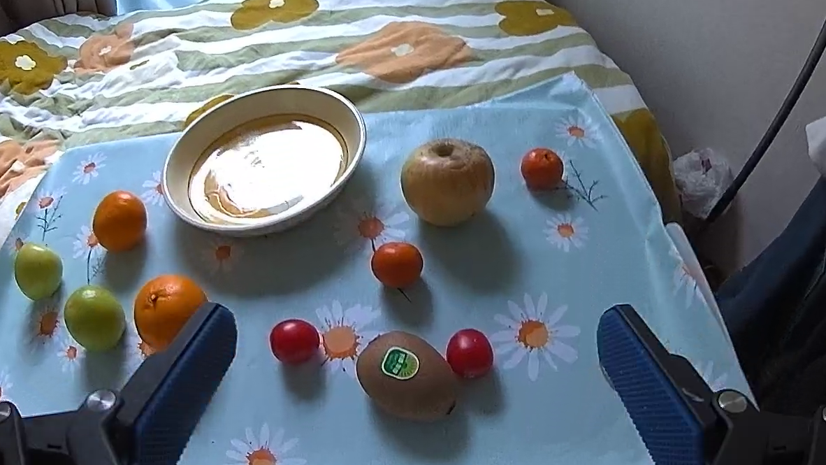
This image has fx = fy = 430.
* **estimated width of the yellowish apple:** 7 centimetres.
* **depth reading for the cream bowl:** 40 centimetres.
* **the daisy-print table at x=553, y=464 to the yellowish apple at x=446, y=182 dist:** 21 centimetres.
* **the stickered kiwi camera depth:** 23 centimetres.
* **depth of the daisy-print table:** 21 centimetres.
